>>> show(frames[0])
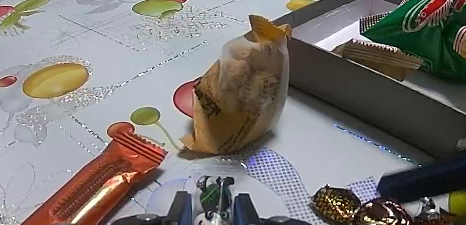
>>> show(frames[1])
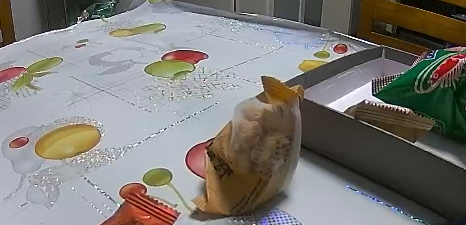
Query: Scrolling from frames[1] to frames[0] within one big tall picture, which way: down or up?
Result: Down
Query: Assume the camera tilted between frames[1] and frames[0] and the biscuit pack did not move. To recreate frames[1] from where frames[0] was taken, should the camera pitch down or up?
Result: Up
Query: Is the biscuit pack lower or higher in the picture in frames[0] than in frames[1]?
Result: Higher
